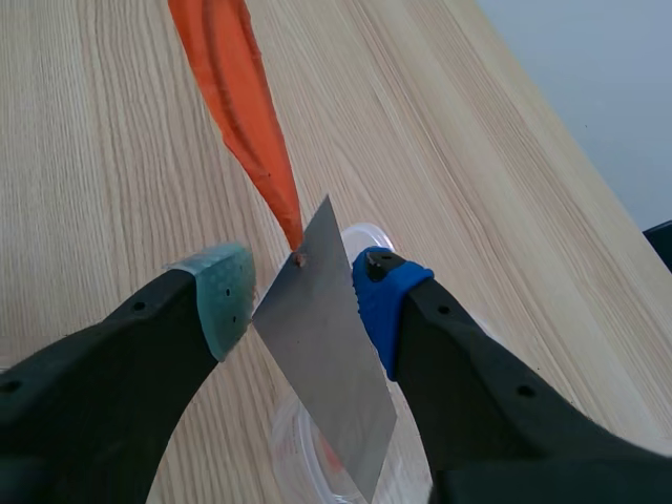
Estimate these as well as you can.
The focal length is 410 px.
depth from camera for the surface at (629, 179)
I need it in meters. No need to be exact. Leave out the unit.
0.55
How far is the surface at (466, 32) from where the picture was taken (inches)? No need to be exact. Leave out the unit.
19
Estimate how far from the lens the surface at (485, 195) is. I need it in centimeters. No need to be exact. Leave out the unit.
35
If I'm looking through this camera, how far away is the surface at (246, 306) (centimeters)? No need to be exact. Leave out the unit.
12
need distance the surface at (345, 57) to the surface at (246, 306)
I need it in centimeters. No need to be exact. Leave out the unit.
31
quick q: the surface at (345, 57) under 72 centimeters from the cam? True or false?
true
